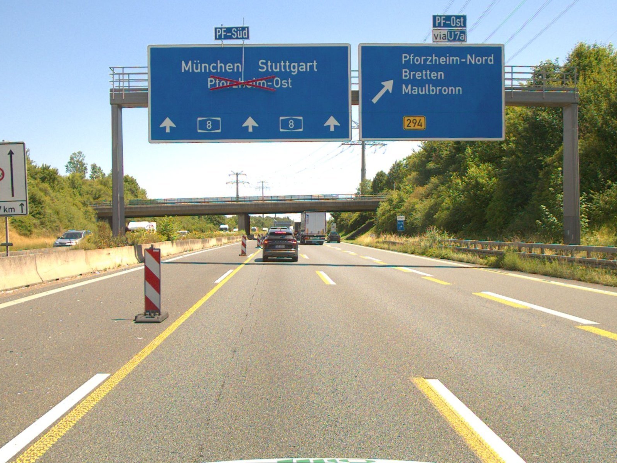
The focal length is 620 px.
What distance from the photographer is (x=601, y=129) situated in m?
34.7

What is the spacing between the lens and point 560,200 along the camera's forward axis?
31.4m

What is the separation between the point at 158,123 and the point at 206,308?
1764 cm

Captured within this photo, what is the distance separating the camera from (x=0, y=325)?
32.6 feet

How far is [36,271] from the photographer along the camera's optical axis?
17180 millimetres

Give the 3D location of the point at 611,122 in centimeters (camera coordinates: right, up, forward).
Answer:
(1668, 574, 3473)

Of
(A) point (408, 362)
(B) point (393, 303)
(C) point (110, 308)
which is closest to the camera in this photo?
(A) point (408, 362)

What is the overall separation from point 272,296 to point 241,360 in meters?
7.37

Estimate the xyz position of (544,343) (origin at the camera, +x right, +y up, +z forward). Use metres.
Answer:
(3.33, -1.51, 8.88)

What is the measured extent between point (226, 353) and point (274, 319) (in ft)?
9.76

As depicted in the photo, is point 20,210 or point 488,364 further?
point 20,210

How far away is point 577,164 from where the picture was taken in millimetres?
35609

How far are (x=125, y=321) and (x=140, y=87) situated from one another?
69.8ft

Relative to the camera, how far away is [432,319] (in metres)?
11.4

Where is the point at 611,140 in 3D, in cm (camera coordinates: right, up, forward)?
(1659, 475, 3452)

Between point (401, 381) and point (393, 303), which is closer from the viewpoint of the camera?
point (401, 381)

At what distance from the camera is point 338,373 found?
6821 millimetres

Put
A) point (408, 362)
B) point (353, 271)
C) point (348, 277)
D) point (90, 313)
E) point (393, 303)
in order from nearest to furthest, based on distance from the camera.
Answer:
1. point (408, 362)
2. point (90, 313)
3. point (393, 303)
4. point (348, 277)
5. point (353, 271)

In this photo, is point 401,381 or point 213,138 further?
point 213,138

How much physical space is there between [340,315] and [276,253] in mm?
19488

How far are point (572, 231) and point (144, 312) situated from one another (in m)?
24.4

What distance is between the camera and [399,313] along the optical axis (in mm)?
11853

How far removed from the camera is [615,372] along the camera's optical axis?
279 inches
